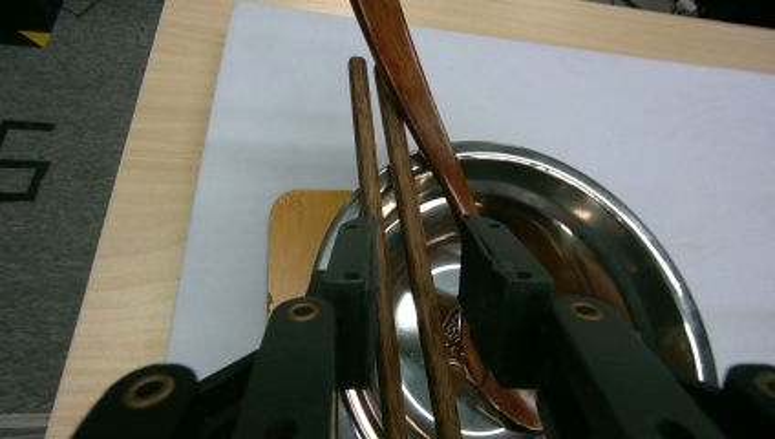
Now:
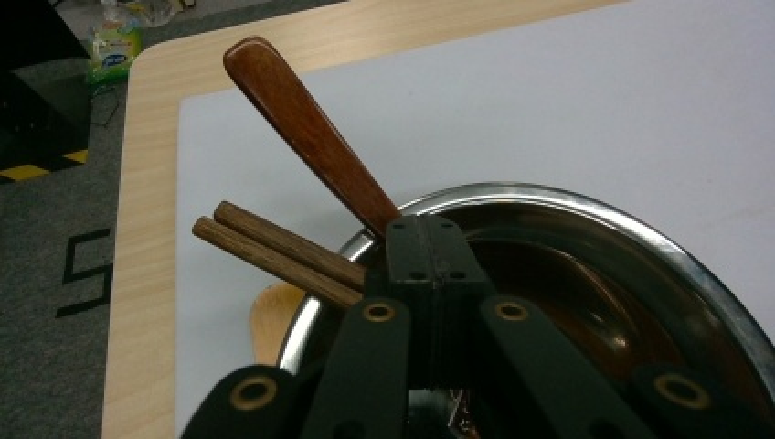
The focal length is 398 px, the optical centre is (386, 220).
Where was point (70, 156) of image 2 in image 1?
[27, 34]
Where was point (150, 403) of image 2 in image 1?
[145, 268]
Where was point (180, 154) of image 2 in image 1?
[226, 49]
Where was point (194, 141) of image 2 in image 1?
[243, 42]
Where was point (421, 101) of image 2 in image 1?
[458, 77]
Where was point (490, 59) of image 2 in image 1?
[523, 63]
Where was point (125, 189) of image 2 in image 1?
[153, 66]
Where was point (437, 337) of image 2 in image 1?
[483, 236]
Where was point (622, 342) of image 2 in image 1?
hidden
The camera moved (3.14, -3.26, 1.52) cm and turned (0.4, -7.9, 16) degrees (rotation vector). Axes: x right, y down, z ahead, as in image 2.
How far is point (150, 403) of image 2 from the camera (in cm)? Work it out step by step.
Same point in image 1: (145, 268)
Lens distortion: small
Without the rotation = (145, 268) rotated by (-0.4, 7.9, -16) degrees = (235, 321)
Parallax in x = 235 - 150 = 85 px
Pixels from centre = 235 - 386 = -151 px
Depth = (focal length * move right - pixels from centre * move ahead) / parallax = (398 * 3.14 - (-151) * 1.52) / 85 = (1249.72 - (-229.52)) / 85 = 1479.24 / 85 = 17.4 cm
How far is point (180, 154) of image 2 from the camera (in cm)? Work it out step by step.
Same point in image 1: (226, 49)
Lens distortion: small
Without the rotation = (226, 49) rotated by (-0.4, 7.9, -16) degrees = (249, 101)
Parallax in x = 249 - 180 = 69 px
Pixels from centre = 249 - 386 = -137 px
Depth = (focal length * move right - pixels from centre * move ahead) / parallax = (398 * 3.14 - (-137) * 1.52) / 69 = (1249.72 - (-208.24)) / 69 = 1457.96 / 69 = 21.1 cm
